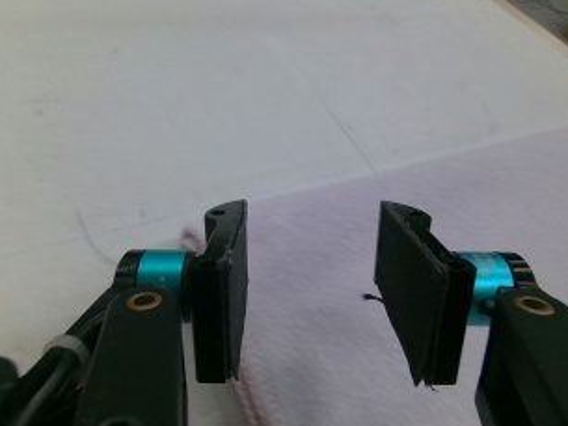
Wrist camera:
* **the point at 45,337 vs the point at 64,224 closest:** the point at 45,337
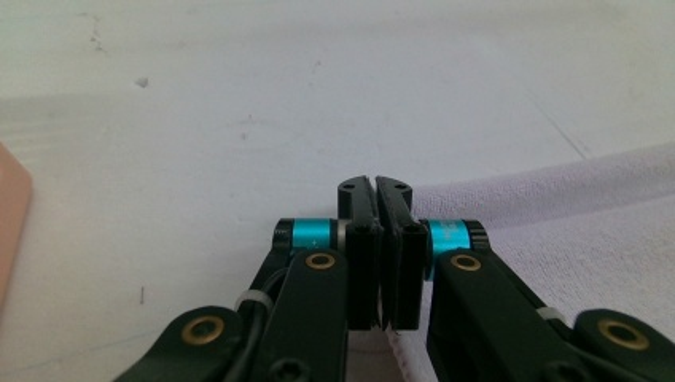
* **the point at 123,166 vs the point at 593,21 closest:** the point at 123,166
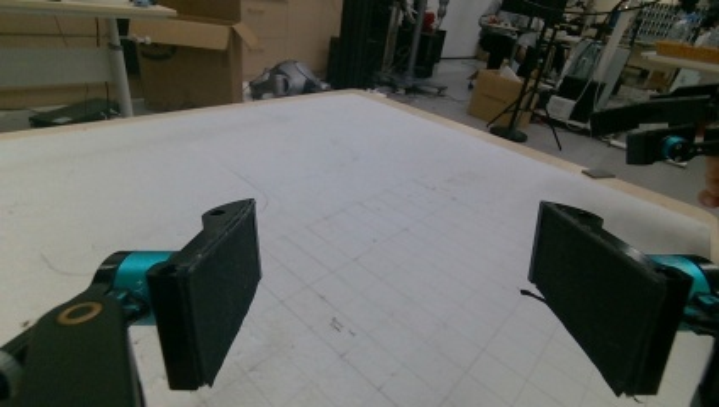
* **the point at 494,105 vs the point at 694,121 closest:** the point at 694,121
